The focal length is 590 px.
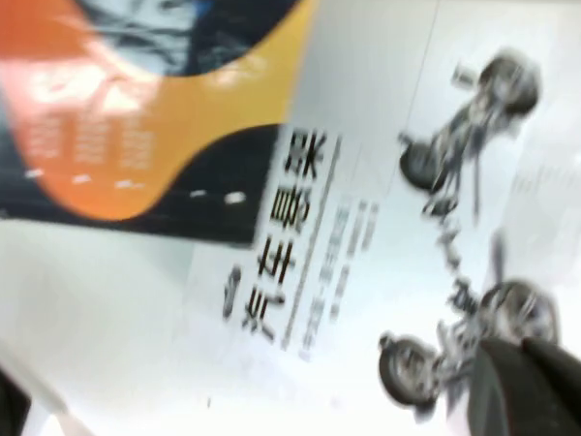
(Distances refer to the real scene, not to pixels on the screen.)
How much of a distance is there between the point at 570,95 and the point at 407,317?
0.109 metres

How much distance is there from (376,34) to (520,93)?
7.3 centimetres

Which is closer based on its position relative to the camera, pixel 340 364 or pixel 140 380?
pixel 340 364

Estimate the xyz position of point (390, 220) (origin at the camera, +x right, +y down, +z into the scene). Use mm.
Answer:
(45, 1, 262)

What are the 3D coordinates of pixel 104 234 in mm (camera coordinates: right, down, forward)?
(-145, 13, 456)

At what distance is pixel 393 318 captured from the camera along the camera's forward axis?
257mm

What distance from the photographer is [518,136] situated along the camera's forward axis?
236mm

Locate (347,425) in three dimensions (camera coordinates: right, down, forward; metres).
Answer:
(0.026, 0.094, 0.266)

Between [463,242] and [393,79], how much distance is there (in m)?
0.080

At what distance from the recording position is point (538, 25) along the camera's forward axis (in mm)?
235

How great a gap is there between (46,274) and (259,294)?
10.56 inches

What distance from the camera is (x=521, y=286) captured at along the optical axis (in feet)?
0.758

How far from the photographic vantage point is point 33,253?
1.650 ft

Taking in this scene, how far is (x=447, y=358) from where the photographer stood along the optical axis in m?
0.243

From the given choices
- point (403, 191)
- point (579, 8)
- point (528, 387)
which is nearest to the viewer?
point (528, 387)

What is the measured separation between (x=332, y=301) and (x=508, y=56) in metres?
0.129

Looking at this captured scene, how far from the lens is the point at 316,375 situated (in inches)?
10.84

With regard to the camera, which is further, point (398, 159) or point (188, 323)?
point (188, 323)

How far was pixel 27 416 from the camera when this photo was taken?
0.475 metres

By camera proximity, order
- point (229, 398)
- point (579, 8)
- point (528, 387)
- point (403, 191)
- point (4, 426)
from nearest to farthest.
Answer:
point (528, 387) < point (579, 8) < point (403, 191) < point (229, 398) < point (4, 426)

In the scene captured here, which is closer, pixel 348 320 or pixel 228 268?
pixel 348 320

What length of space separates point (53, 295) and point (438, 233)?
34.9cm

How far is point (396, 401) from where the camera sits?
25.4 centimetres
